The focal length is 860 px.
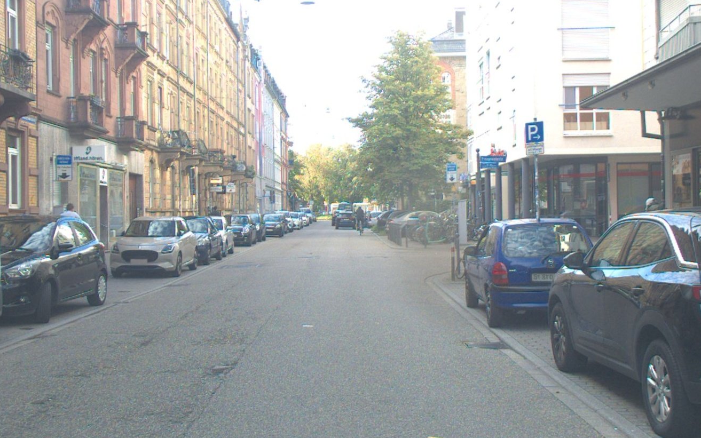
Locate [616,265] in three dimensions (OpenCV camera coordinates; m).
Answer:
(2.26, 0.38, 7.36)

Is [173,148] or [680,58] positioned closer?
[680,58]

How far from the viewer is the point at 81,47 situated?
2935 cm

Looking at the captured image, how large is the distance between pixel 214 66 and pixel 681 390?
5749cm

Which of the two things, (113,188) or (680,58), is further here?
(113,188)

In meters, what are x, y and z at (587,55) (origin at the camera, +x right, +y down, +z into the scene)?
(9.09, -5.98, 33.17)

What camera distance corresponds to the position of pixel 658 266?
6158 millimetres

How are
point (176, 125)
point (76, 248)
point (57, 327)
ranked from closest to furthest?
point (57, 327) < point (76, 248) < point (176, 125)

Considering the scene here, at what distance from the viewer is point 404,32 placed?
56.3 metres

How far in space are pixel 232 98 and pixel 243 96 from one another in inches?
303

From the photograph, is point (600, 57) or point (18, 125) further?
point (600, 57)

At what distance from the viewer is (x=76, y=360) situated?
9009 millimetres

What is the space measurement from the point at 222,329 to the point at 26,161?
1514cm

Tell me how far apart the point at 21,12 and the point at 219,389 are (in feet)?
65.2

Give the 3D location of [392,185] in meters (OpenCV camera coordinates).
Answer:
(3.19, -2.45, 65.41)

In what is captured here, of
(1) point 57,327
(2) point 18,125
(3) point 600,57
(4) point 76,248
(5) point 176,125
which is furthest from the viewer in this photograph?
(5) point 176,125

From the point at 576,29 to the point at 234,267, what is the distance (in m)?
16.5

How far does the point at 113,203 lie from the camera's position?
34.7m

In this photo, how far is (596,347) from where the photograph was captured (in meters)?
7.43

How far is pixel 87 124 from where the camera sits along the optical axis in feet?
90.9

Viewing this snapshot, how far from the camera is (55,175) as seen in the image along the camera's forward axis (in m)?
25.4

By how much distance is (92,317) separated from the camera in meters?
13.2

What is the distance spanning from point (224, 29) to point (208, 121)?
446 inches
